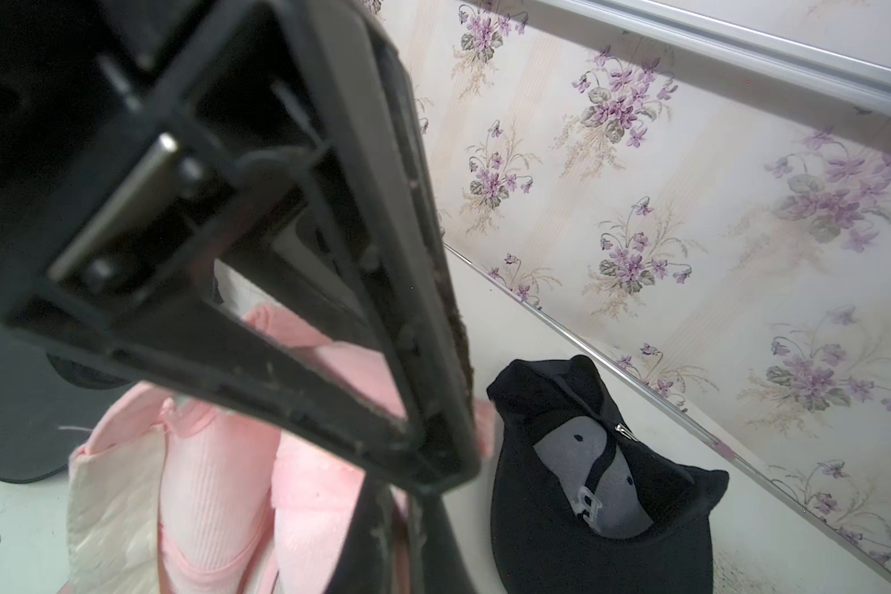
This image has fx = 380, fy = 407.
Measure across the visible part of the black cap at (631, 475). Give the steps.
True size ~ 20.2 cm
Opposite edges: (496, 475), (728, 475)
Size in the image = 728 - 496 = 232 px
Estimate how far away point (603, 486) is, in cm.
39.9
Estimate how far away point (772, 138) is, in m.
0.408
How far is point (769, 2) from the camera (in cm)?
37.9
